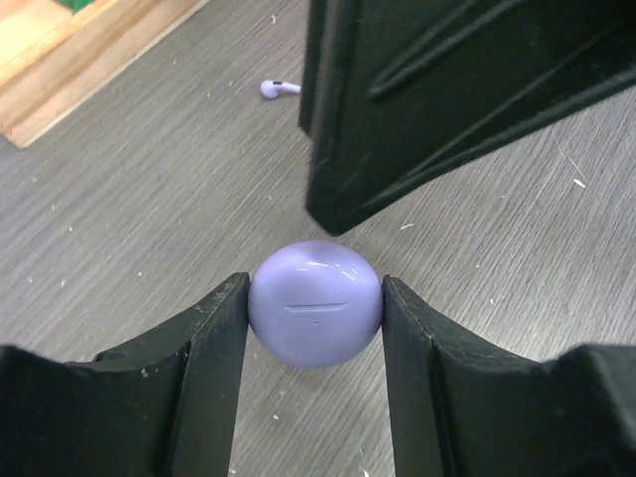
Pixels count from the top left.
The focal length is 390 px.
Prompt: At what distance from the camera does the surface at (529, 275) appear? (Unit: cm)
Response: 24.0 centimetres

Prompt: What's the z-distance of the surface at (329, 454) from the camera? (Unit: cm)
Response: 20.6 centimetres

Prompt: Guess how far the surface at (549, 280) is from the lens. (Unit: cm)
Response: 23.8 centimetres

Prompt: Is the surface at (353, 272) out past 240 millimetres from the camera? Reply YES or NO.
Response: NO

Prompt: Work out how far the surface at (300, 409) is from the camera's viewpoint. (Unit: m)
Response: 0.217 metres

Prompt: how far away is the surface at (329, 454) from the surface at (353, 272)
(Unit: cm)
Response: 12.8 centimetres

